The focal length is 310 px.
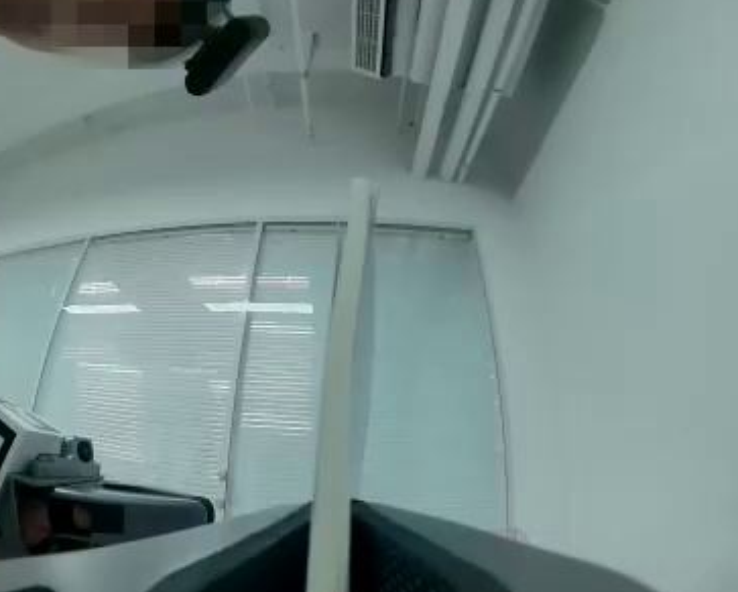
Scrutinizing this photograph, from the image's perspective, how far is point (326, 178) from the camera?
5.385ft

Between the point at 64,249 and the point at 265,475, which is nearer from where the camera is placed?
the point at 265,475

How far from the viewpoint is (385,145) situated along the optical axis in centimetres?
181.6

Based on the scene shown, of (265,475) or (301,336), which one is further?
(301,336)

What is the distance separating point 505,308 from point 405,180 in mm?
851

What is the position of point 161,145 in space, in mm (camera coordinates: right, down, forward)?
(-1354, -1085, 1780)

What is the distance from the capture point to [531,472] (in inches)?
39.95

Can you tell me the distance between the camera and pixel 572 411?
1.11 metres

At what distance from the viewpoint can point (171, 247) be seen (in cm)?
139.7

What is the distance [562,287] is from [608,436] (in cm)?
62.1

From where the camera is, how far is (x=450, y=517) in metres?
0.93

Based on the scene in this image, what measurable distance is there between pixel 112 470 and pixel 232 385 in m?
0.65

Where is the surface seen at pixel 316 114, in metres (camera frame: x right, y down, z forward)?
(-0.321, -1.210, 1.947)

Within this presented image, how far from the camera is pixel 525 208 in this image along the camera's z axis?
61.95 inches

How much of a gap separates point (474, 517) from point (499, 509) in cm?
10.4

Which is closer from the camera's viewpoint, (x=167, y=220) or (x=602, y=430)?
(x=602, y=430)

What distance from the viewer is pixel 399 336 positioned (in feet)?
4.16

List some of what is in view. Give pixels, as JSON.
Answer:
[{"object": "notebook", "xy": [336, 513]}]
